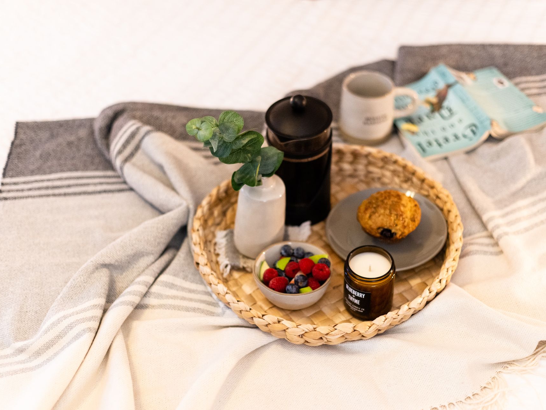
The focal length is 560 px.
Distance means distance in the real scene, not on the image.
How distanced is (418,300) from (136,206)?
0.53 m

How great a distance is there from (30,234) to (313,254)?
475 mm

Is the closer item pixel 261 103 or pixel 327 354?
pixel 327 354

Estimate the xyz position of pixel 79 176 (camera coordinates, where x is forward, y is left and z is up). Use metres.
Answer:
(1.05, 0.36, 0.05)

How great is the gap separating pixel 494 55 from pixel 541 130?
0.27 m

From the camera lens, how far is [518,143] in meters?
1.01

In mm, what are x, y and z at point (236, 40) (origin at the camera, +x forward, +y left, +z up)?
(1381, 91, 406)

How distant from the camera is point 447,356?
72 cm

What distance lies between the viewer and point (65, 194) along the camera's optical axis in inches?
39.9

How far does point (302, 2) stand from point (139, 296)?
1010 millimetres

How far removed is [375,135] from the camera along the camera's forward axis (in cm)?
110

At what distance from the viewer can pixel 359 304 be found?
0.76 meters

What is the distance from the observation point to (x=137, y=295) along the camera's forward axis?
81 cm

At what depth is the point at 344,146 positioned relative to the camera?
1.00 metres

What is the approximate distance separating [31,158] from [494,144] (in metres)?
0.89

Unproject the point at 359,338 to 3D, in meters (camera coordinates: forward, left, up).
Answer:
(0.73, -0.11, -0.18)

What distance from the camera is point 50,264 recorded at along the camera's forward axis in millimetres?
875

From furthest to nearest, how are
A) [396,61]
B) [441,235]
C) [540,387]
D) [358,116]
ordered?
[396,61], [358,116], [441,235], [540,387]

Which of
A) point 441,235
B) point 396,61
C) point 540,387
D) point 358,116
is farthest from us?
point 396,61

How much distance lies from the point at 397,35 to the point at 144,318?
0.97 metres

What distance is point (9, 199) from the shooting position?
3.24ft

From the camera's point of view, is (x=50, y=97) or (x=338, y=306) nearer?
(x=338, y=306)

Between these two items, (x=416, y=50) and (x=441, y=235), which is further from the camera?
(x=416, y=50)
